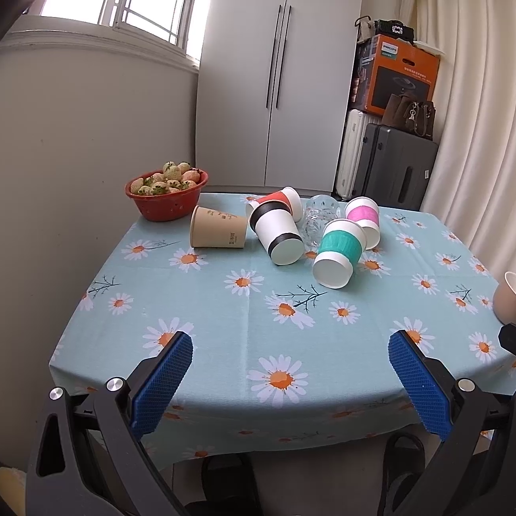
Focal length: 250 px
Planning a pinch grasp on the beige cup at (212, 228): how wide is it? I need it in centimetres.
5.5 centimetres

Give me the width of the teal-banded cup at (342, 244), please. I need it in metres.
0.059 metres

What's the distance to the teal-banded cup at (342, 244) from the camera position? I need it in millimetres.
337 millimetres

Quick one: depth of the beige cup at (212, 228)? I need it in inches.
14.1 inches

